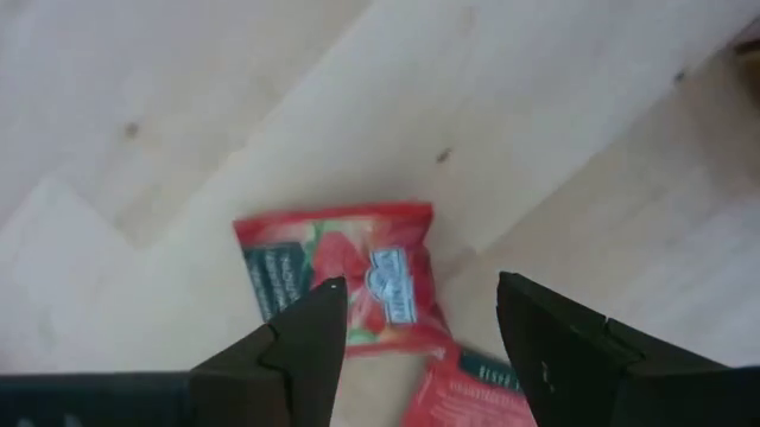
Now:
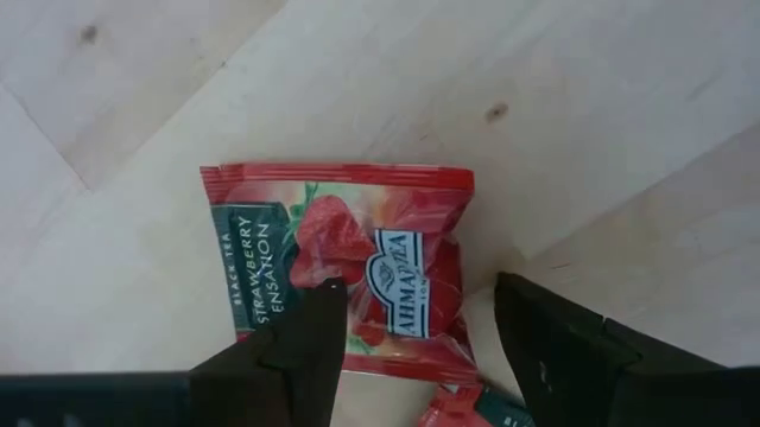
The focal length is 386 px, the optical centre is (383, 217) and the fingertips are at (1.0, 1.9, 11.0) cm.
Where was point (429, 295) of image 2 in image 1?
[413, 292]
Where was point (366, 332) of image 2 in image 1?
[371, 325]
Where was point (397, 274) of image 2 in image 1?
[388, 280]
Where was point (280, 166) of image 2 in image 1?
[293, 214]
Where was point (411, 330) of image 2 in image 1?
[403, 318]
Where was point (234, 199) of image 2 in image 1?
[261, 242]
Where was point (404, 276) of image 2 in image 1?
[393, 281]
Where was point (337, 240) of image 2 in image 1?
[342, 263]
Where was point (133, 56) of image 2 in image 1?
[167, 143]
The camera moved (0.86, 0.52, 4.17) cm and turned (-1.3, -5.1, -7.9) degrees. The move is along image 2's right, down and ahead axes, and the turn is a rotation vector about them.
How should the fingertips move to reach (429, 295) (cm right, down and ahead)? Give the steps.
In image 1: (413, 292)
Lens distortion: small
Corrected for the turn = (413, 292) rotated by (1.3, 5.1, 7.9) degrees = (437, 289)
Disparity in x = 437 - 429 = 8 px, too small to triangulate
Depth ~ 10.0 cm
Right of the camera = (x - centre x) * depth / focal length = (429 - 383) * 10.0 / 386 = 1.2 cm
Down from the camera = (y - centre y) * depth / focal length = (295 - 217) * 10.0 / 386 = 2.0 cm
Offset = (right, down, depth) - fingertips = (1.2, 2.0, 10.0) - (1.0, 1.9, 11.0) = (0.2, 0.1, -1.0) cm
Between the fingers? yes
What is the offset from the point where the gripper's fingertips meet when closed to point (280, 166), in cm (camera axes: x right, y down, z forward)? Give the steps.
In image 1: (293, 214)
Lens distortion: small
Corrected for the turn = (293, 214) rotated by (1.3, 5.1, 7.9) degrees = (330, 196)
Disparity in x = 330 - 280 = 50 px
Pixels from centre = 330 - 383 = -53 px
Depth = (focal length * move right - pixels from centre * move ahead) / disparity = (386 * 0.86 - (-53) * 4.17) / 50 = (331.96 - (-221.01)) / 50 = 552.97 / 50 = 11.1 cm
Right of the camera = (x - centre x) * depth / focal length = (280 - 383) * 11.1 / 386 = -3.0 cm
Down from the camera = (y - centre y) * depth / focal length = (166 - 217) * 11.1 / 386 = -1.5 cm
Offset = (right, down, depth) - fingertips = (-3.0, -1.5, 11.1) - (1.0, 1.9, 11.0) = (-4.0, -3.4, 0.1) cm
Between the fingers? no
